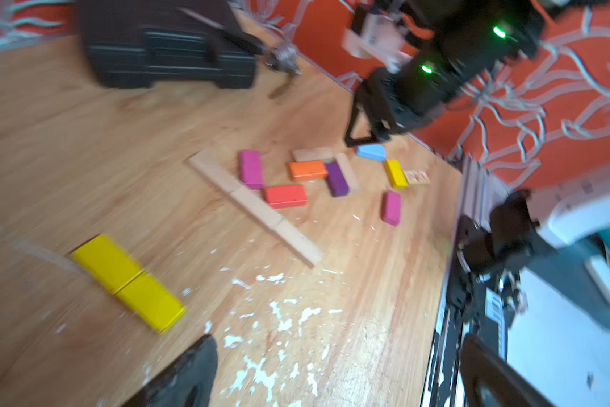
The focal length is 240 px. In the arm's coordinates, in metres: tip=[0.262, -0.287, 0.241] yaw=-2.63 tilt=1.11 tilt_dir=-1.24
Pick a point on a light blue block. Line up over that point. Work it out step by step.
Light blue block: at (376, 153)
Where the gripper would land: (267, 374)
Gap right in the image ≈ 0.158 m
Gap up in the image ≈ 0.360 m
Image right, in the arm's axes = (cos(yaw), sin(yaw)) = (cos(-2.63), sin(-2.63)) = (-0.872, -0.490)
Image up, in the arm's axes = (-sin(yaw), cos(yaw)) = (0.490, -0.872)
Move = gap right * image right + gap up * image up = 0.158 * (-0.872, -0.490) + 0.360 * (0.490, -0.872) = (0.039, -0.391) m
Goal = tip + move = (0.262, -0.287) + (0.039, -0.391) = (0.301, -0.678) m
Distance to move = sqrt(0.039^2 + (-0.391)^2) = 0.393 m
Already lined up (within 0.02 m)? 0.393 >= 0.02, so no
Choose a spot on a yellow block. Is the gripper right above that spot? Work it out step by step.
Yellow block: at (393, 168)
Where the gripper would land: (267, 374)
Gap right in the image ≈ 0.194 m
Gap up in the image ≈ 0.331 m
Image right, in the arm's axes = (cos(yaw), sin(yaw)) = (cos(-2.63), sin(-2.63)) = (-0.872, -0.490)
Image up, in the arm's axes = (-sin(yaw), cos(yaw)) = (0.490, -0.872)
Move = gap right * image right + gap up * image up = 0.194 * (-0.872, -0.490) + 0.331 * (0.490, -0.872) = (-0.007, -0.384) m
Goal = tip + move = (0.262, -0.287) + (-0.007, -0.384) = (0.255, -0.671) m
Distance to move = sqrt((-0.007)^2 + (-0.384)^2) = 0.384 m
Lined up (within 0.02 m)? 0.384 >= 0.02, so no
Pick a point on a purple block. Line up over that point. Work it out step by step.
Purple block: at (338, 184)
Where the gripper would land: (267, 374)
Gap right in the image ≈ 0.075 m
Gap up in the image ≈ 0.260 m
Image right, in the arm's axes = (cos(yaw), sin(yaw)) = (cos(-2.63), sin(-2.63)) = (-0.872, -0.490)
Image up, in the arm's axes = (-sin(yaw), cos(yaw)) = (0.490, -0.872)
Move = gap right * image right + gap up * image up = 0.075 * (-0.872, -0.490) + 0.260 * (0.490, -0.872) = (0.062, -0.263) m
Goal = tip + move = (0.262, -0.287) + (0.062, -0.263) = (0.324, -0.550) m
Distance to move = sqrt(0.062^2 + (-0.263)^2) = 0.270 m
Already lined up (within 0.02 m)? 0.270 >= 0.02, so no
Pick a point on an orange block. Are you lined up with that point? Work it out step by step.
Orange block: at (309, 170)
Where the gripper would land: (267, 374)
Gap right in the image ≈ 0.022 m
Gap up in the image ≈ 0.271 m
Image right, in the arm's axes = (cos(yaw), sin(yaw)) = (cos(-2.63), sin(-2.63)) = (-0.872, -0.490)
Image up, in the arm's axes = (-sin(yaw), cos(yaw)) = (0.490, -0.872)
Move = gap right * image right + gap up * image up = 0.022 * (-0.872, -0.490) + 0.271 * (0.490, -0.872) = (0.114, -0.247) m
Goal = tip + move = (0.262, -0.287) + (0.114, -0.247) = (0.376, -0.534) m
Distance to move = sqrt(0.114^2 + (-0.247)^2) = 0.272 m
Lined up (within 0.02 m)? 0.272 >= 0.02, so no
